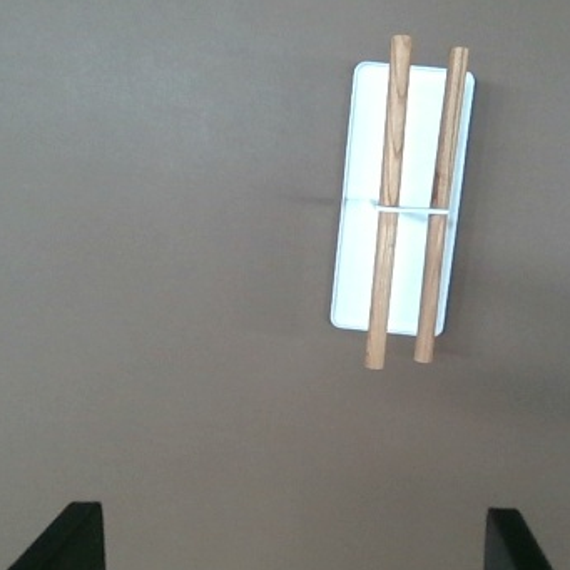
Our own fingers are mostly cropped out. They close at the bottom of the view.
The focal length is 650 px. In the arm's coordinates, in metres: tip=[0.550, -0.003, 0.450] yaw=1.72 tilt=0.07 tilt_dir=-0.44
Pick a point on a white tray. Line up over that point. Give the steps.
White tray: at (355, 259)
Spot straight below the gripper: (344, 297)
Offset right in the picture ≈ 0.011 m
Offset up in the picture ≈ 0.036 m
Picture right, in the arm's axes = (cos(yaw), sin(yaw)) = (cos(1.72), sin(1.72)) = (-0.149, 0.989)
Picture up, in the arm's axes = (-sin(yaw), cos(yaw)) = (-0.989, -0.149)
Move = offset right × picture right + offset up × picture up = 0.011 × (-0.149, 0.989) + 0.036 × (-0.989, -0.149) = (-0.037, 0.006) m
New position = tip + move = (0.550, -0.003) + (-0.037, 0.006) = (0.513, 0.003) m
Distance to move = √((-0.037)² + 0.006²) = 0.037 m
Lined up before the move (within 0.02 m)? 0.037 ≥ 0.02, so no
